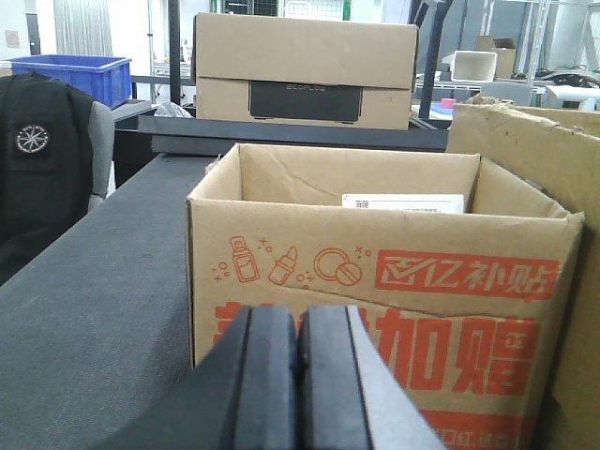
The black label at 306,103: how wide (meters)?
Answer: 0.07 meters
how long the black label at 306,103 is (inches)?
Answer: 10 inches
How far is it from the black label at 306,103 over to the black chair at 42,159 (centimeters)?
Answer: 63 centimeters
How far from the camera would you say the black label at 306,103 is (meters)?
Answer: 1.01 meters
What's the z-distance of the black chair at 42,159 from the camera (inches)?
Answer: 43 inches
